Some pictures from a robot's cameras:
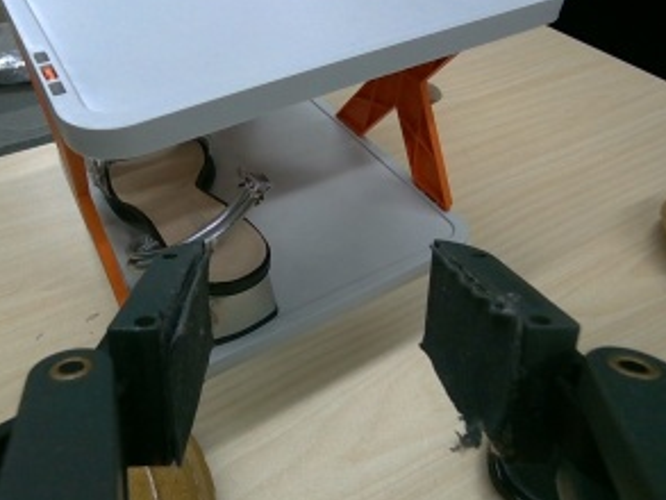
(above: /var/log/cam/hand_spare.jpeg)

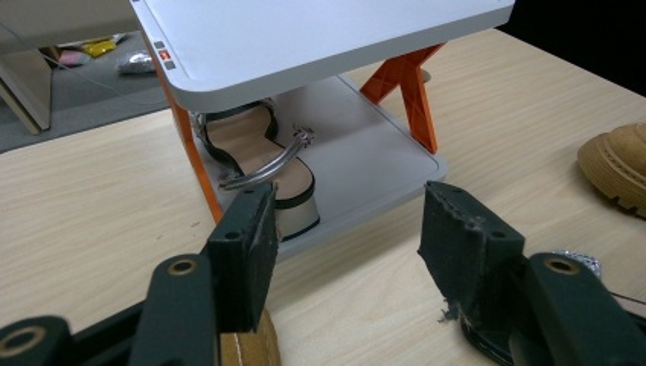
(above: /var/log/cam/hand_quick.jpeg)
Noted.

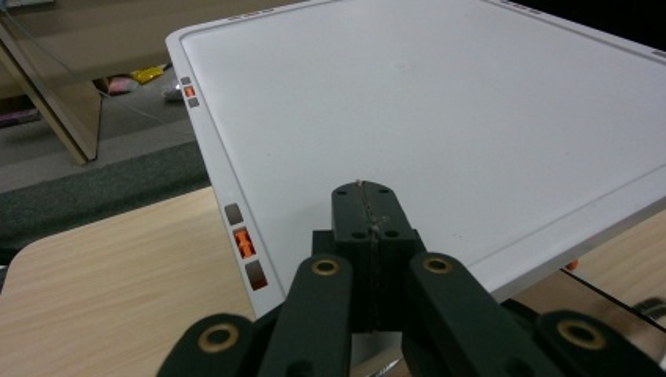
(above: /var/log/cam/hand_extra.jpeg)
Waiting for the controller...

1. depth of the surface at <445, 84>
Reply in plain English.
The surface at <445, 84> is at a depth of 18.3 centimetres.
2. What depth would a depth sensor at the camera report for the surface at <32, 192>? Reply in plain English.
The image puts the surface at <32, 192> at a depth of 134.8 centimetres.
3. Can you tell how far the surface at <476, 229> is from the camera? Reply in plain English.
The camera sees the surface at <476, 229> at a depth of 9.6 centimetres.
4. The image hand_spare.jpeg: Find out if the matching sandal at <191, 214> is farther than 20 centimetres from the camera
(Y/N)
Y
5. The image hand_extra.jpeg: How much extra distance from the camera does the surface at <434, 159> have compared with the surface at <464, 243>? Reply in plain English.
The range offset of the surface at <434, 159> beyond the surface at <464, 243> is 3.7 centimetres.
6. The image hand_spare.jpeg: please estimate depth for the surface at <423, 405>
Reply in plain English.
The surface at <423, 405> sits 28.6 centimetres from the camera.
